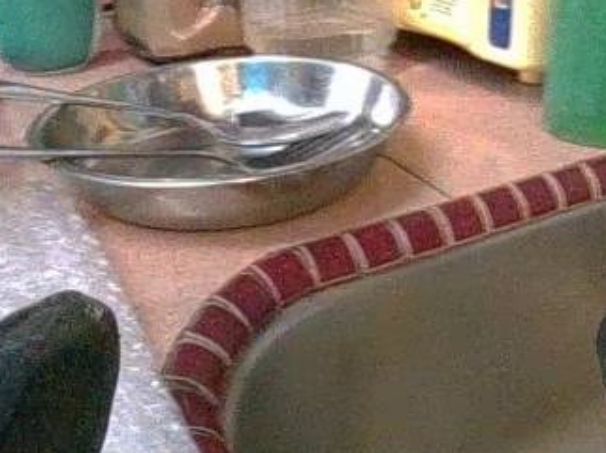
The additional distance from the camera to the spot at pixel x=300, y=218, beyond the spot at pixel x=46, y=361, is 22 cm.
Relative to the camera, the spot at pixel x=394, y=72 sits at a depth of 45 cm.
How much farther the spot at pixel x=507, y=281 is than the spot at pixel x=93, y=410 from the camera: 22 cm.
Along the camera's viewing axis, the spot at pixel x=418, y=160 is 34 cm out.
